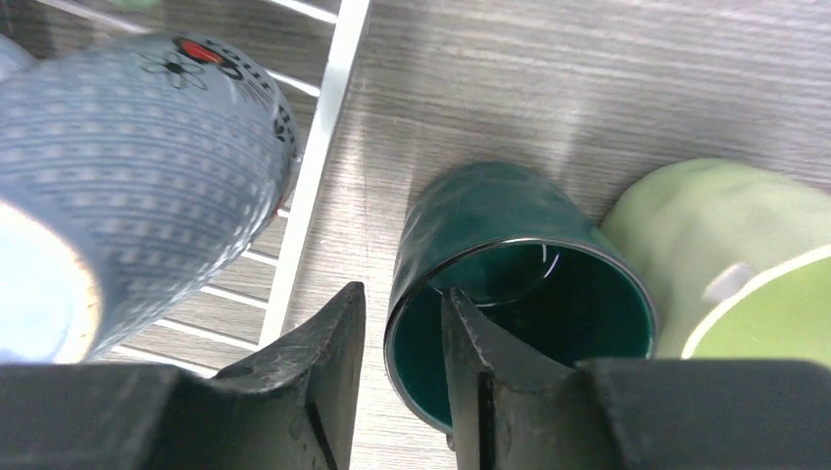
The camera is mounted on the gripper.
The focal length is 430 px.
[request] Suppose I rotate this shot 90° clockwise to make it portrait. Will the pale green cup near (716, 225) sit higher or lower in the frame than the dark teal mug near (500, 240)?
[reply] lower
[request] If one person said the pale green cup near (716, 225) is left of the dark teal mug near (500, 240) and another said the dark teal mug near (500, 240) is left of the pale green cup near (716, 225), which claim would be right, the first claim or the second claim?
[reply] the second claim
